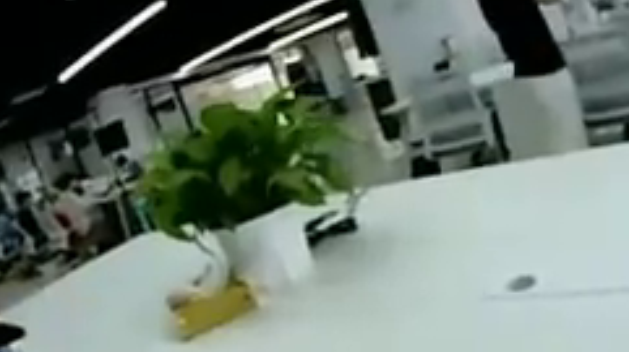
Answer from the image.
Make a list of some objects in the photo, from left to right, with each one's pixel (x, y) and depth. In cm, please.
1. yellow block: [197, 316], 85.0 cm
2. green potted plant: [230, 186], 78.8 cm
3. white office chair: [447, 118], 359.5 cm

